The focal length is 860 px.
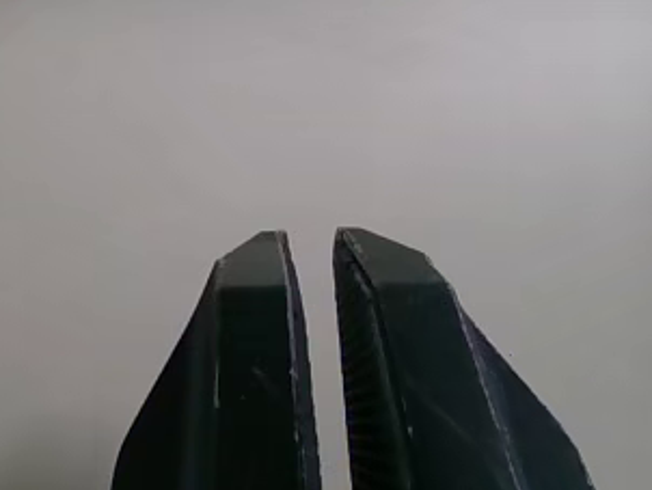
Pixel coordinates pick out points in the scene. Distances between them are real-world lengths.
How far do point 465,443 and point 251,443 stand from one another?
1.6 centimetres

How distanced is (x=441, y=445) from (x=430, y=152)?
0.131m

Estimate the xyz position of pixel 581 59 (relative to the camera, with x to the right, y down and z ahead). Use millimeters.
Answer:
(64, -47, 221)

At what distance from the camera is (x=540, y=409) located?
73 mm

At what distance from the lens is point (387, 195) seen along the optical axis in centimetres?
18.1

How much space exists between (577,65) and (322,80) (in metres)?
0.067

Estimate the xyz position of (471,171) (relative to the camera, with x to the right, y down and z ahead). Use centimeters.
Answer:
(3.1, -1.6, 19.0)

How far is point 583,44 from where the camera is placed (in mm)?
225

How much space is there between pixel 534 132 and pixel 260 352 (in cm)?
14.2

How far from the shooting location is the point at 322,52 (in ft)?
0.678

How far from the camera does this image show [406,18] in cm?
22.1

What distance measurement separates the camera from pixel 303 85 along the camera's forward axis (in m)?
0.198

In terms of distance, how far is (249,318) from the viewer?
0.077m

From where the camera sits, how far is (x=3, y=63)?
0.622 ft

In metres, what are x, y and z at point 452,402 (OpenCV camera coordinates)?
(0.010, 0.012, 0.070)

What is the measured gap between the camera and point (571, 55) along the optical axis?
0.728 ft

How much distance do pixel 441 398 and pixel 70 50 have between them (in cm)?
15.5
